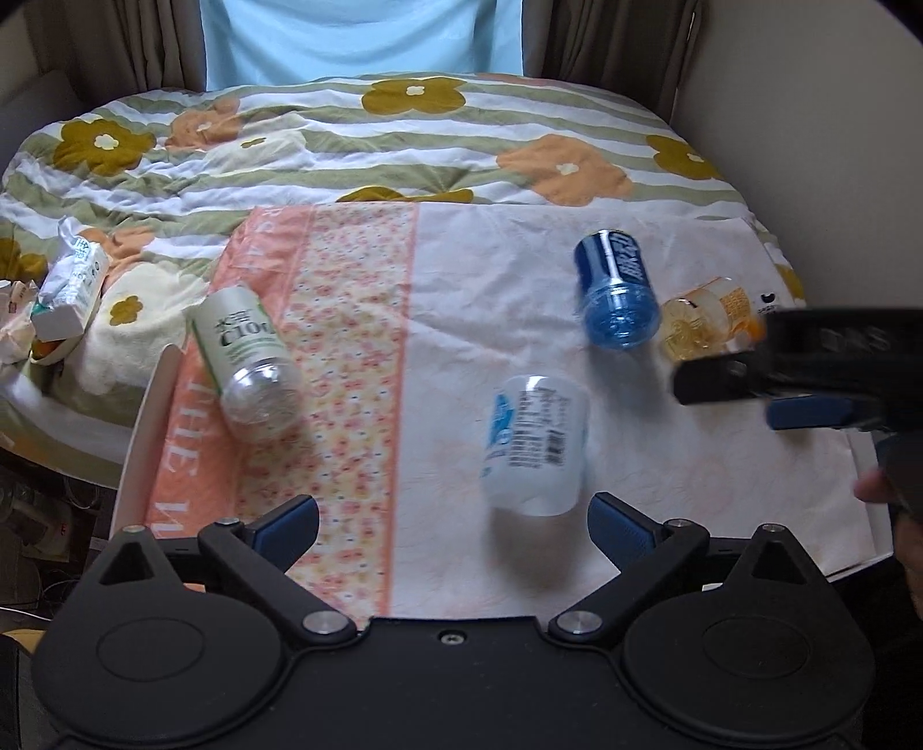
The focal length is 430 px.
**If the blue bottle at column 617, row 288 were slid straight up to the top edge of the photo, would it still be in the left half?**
No.

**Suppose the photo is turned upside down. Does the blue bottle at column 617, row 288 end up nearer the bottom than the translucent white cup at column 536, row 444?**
Yes.

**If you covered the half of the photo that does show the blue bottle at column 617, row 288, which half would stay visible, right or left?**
Left.

